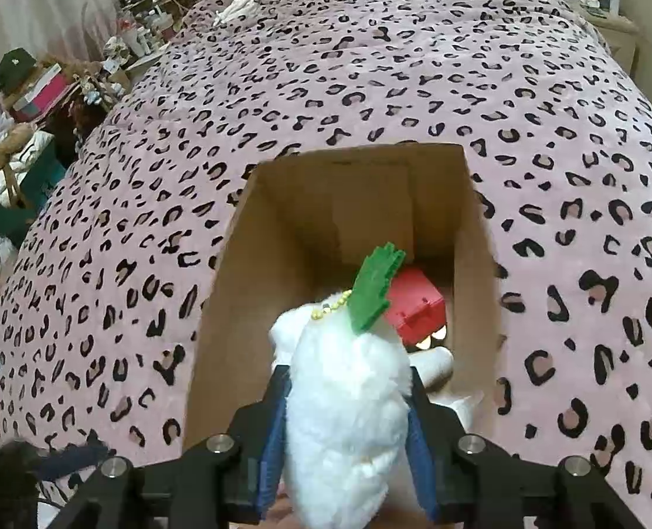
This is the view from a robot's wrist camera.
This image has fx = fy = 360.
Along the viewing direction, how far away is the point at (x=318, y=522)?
about 88 millimeters
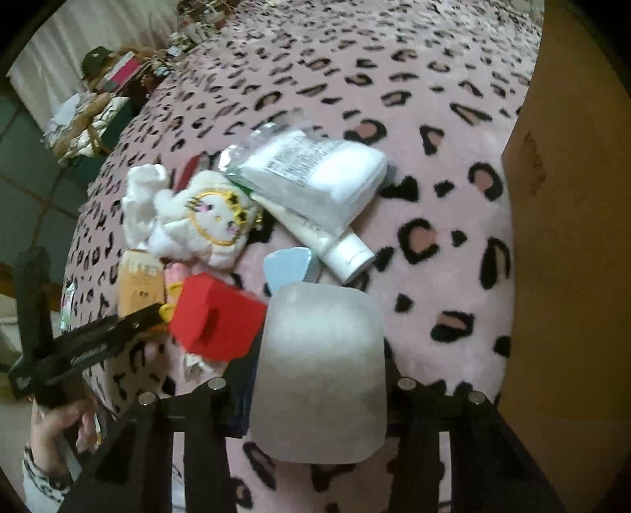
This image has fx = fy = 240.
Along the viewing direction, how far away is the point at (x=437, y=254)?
about 153 millimeters
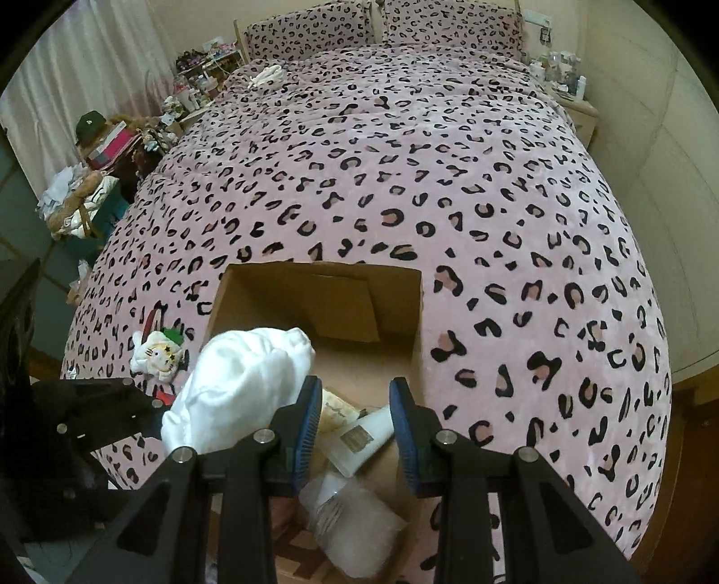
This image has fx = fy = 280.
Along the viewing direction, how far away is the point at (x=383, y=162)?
about 413 millimeters
